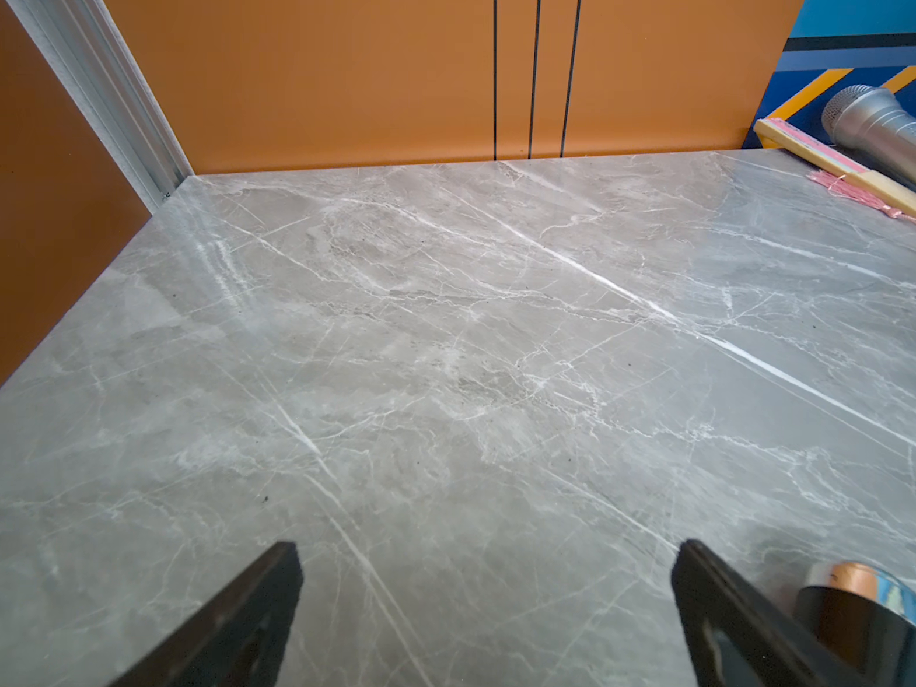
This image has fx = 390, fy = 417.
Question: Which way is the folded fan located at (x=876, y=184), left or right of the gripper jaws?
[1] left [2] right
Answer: 2

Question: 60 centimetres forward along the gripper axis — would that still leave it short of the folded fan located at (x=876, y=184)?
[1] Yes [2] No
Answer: 2

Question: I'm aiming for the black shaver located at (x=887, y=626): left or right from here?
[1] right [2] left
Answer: 1

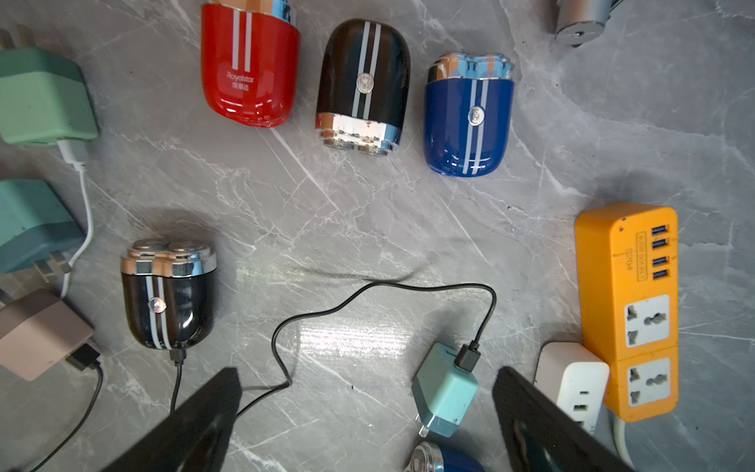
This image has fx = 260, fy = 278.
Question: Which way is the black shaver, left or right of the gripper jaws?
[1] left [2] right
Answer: 1

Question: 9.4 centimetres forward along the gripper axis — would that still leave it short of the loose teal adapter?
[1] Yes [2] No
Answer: 2

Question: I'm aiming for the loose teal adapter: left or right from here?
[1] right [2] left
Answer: 1

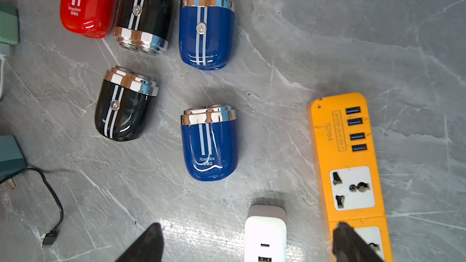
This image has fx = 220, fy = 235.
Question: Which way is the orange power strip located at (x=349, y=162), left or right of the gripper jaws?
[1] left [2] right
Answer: 2

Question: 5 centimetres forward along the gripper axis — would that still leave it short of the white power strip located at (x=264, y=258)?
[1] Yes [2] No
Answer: 1

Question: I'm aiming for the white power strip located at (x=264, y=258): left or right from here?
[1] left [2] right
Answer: 2

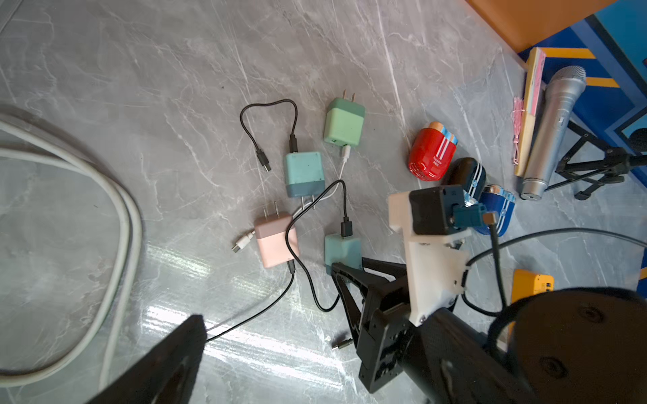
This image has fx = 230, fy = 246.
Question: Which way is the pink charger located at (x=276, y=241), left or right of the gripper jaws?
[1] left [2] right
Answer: 1

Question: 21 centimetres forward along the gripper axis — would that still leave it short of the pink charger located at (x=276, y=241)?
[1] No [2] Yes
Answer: 1

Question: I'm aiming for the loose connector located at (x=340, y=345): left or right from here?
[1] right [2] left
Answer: 1

